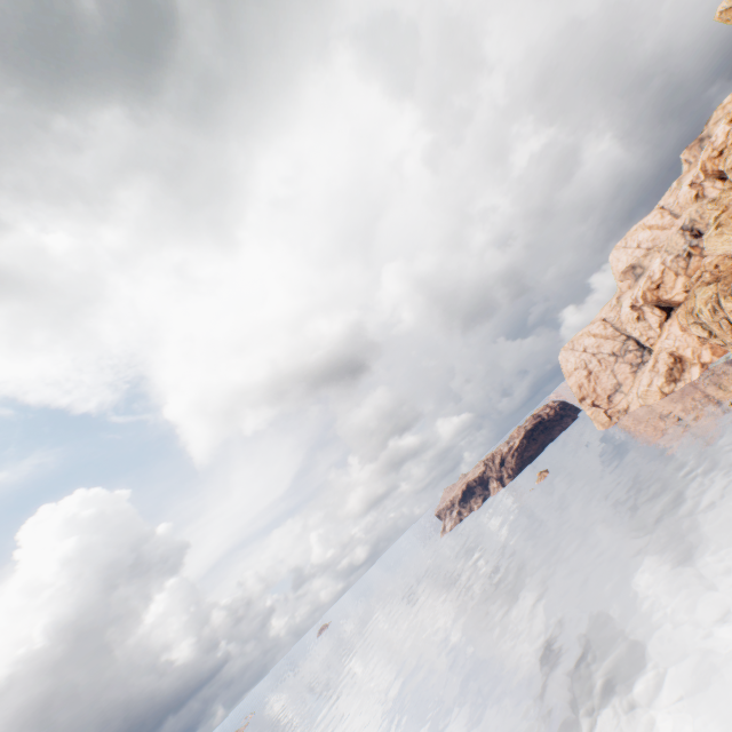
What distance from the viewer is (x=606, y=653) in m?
43.5

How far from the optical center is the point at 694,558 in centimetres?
4459

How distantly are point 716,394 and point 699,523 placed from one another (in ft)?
140

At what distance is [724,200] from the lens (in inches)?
3044

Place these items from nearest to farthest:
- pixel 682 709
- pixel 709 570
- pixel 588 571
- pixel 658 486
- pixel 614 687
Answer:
pixel 682 709, pixel 614 687, pixel 709 570, pixel 588 571, pixel 658 486

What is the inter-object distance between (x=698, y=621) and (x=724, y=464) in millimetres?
28823

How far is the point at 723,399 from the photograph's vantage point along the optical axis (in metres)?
72.1

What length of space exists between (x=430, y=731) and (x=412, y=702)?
49.5ft

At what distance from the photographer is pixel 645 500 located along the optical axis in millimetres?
64688

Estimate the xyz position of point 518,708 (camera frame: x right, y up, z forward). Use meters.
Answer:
(19.92, -44.69, 47.75)

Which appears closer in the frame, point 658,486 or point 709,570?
point 709,570

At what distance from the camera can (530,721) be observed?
4447cm

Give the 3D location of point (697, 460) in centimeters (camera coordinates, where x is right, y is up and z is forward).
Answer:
(5609, -1598, 6200)

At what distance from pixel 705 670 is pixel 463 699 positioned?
4033 centimetres

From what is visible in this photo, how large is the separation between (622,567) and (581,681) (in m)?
18.3

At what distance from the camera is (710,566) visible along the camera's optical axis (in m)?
41.8

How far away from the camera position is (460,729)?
53906mm

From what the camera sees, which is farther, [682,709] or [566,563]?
[566,563]

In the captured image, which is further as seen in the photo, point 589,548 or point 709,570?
point 589,548

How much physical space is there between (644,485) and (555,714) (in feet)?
146

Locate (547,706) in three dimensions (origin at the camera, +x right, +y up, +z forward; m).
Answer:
(21.90, -41.11, 44.22)

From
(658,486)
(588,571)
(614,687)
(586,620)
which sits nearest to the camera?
(614,687)

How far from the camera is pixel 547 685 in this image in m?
47.0
